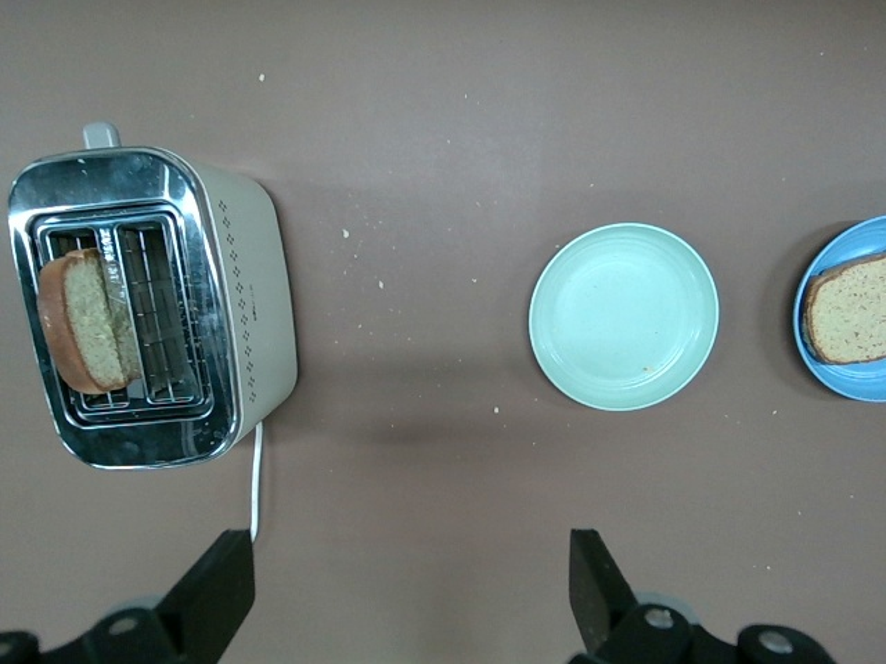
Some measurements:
Would the slice seen at (90, 339) appear on the right or left if this photo were shown mirrored?
Answer:
right
Which half of the photo could you skip when looking for the toaster seen at (183, 231), left or right?
Answer:
right
When laying out callouts, which side of the slice seen at (90, 339), left or right, is farther from the gripper?
Answer:
left
If this photo were rotated a quarter turn anticlockwise, which part would the toaster seen at (183, 231) end up in, bottom or top?
Answer:
bottom
